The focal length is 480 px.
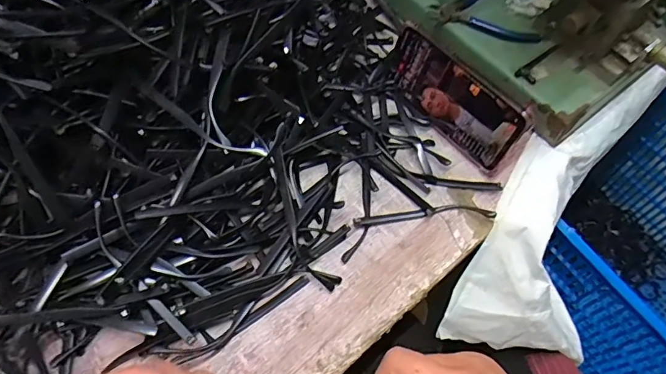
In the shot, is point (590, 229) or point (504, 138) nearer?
point (504, 138)

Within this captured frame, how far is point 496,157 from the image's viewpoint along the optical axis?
47.1cm

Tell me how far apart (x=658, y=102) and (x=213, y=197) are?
3.523 ft

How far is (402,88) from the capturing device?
0.519 metres

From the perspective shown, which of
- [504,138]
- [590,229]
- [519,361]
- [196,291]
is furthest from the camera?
[590,229]

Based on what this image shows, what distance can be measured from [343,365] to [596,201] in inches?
45.92

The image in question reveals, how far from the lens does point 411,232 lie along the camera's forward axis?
0.457 meters

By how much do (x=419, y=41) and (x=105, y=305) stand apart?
37.2 centimetres

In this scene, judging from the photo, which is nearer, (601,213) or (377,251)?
(377,251)

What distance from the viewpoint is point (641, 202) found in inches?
48.34

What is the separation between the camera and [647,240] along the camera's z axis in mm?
1238

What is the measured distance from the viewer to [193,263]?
1.374 feet

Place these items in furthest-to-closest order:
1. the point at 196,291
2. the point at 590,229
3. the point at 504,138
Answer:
the point at 590,229
the point at 504,138
the point at 196,291

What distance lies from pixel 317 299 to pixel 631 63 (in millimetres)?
404

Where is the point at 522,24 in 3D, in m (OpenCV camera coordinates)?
(0.218, -0.185, 0.544)

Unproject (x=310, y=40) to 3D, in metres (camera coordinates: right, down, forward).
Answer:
(-0.024, -0.166, 0.552)

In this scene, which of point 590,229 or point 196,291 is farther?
point 590,229

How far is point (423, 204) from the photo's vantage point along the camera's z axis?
18.31 inches

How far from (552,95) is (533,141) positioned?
0.050 metres

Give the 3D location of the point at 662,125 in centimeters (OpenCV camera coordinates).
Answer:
(76.9, -14.3, 107.4)

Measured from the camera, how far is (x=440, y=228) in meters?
0.460

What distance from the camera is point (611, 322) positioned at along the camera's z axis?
2.844ft

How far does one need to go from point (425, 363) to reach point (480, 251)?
22.6 centimetres
